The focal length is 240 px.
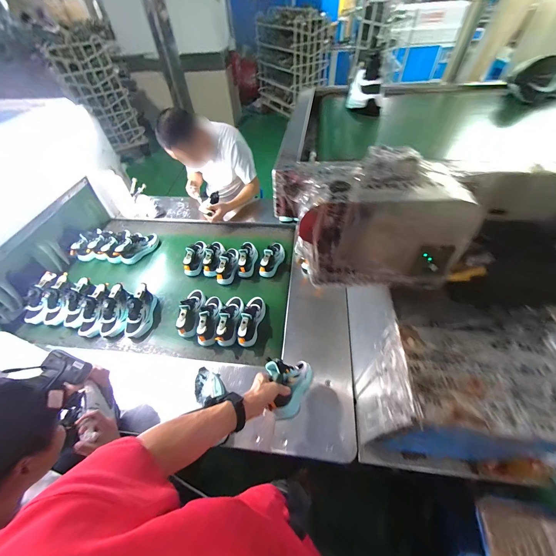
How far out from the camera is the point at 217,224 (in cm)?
133.7

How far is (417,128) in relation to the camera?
4.637ft

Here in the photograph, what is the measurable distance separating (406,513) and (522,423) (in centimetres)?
115.0

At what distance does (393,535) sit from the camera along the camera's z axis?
110.3cm

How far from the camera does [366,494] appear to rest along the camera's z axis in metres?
1.244

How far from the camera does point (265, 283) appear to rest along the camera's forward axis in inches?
44.06

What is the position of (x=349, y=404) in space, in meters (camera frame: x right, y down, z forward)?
(0.223, 0.393, 0.755)

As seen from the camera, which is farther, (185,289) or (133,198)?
(133,198)

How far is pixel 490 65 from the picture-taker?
28.52 inches

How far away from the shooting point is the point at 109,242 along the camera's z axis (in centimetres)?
119.3

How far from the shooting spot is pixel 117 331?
38.23 inches

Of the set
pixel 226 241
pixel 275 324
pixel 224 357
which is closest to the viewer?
pixel 224 357

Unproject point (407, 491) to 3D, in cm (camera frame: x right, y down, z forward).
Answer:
(60.6, 100.3, 114.3)

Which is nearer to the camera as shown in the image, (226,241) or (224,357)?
(224,357)

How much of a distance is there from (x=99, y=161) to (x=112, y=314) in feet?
2.938

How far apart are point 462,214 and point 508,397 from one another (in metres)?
0.306

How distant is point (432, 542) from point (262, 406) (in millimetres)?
1177

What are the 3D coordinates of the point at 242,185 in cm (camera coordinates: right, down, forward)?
(-21.3, -56.0, 147.5)

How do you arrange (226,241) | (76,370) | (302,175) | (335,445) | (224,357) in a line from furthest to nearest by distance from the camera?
(226,241), (224,357), (335,445), (76,370), (302,175)

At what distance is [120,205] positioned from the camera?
1.415 m

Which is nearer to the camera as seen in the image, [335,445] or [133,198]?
[335,445]

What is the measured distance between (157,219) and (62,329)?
72.1 centimetres

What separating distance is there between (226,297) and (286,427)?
588mm
